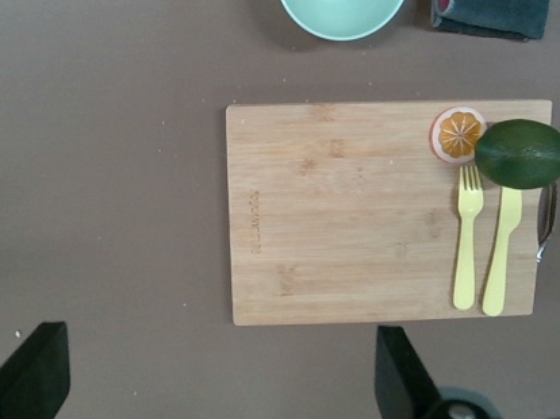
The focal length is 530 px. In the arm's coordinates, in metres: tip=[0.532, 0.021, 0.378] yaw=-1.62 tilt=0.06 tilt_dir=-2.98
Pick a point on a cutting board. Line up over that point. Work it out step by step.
Cutting board: at (344, 220)
Going straight down, the gripper lands at: (242, 145)
Offset right in the picture ≈ 0.104 m
Offset up in the picture ≈ -0.082 m
Picture right, in the arm's axes = (cos(yaw), sin(yaw)) = (cos(-1.62), sin(-1.62)) = (-0.049, -0.999)
Picture up, in the arm's axes = (-sin(yaw), cos(yaw)) = (0.999, -0.049)
Move = offset right × picture right + offset up × picture up = 0.104 × (-0.049, -0.999) + (-0.082) × (0.999, -0.049) = (-0.087, -0.100) m
Target = tip + move = (0.532, 0.021) + (-0.087, -0.100) = (0.445, -0.079) m
Distance to move = √((-0.087)² + (-0.100)²) = 0.133 m
Lined up before the move (within 0.02 m)? 0.133 ≥ 0.02, so no
